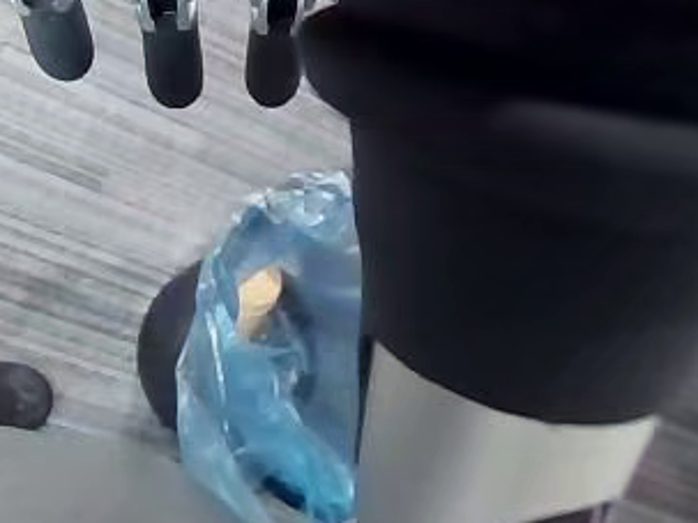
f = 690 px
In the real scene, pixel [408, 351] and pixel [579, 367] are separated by 1.7 cm, point to point.
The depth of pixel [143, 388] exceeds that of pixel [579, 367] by 51.8 cm.
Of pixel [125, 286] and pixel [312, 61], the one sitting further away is pixel [125, 286].
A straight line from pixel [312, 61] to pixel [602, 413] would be 4.7 cm long.
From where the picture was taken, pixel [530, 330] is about 6.8 cm away.
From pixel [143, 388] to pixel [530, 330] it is 56.2 cm.
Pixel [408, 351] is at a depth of 7.6 cm.
